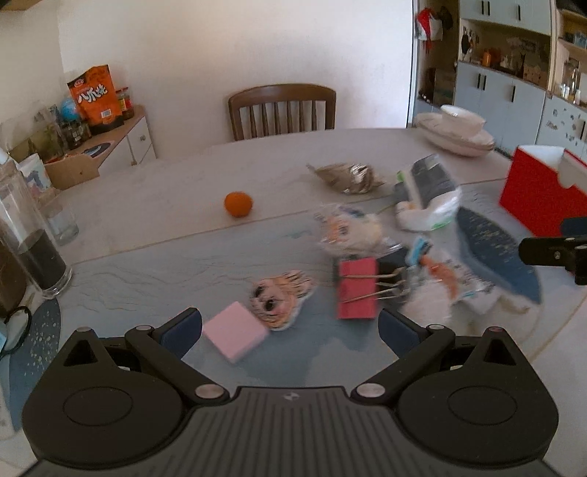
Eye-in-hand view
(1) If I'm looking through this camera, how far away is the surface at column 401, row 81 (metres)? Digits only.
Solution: 1.135
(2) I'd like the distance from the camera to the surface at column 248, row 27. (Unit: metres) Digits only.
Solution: 0.843
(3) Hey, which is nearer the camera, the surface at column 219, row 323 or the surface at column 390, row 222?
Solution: surface at column 219, row 323
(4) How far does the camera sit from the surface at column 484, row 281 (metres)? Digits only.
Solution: 0.245
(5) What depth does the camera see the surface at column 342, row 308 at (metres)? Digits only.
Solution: 0.228
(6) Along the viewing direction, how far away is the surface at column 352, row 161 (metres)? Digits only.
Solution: 0.469
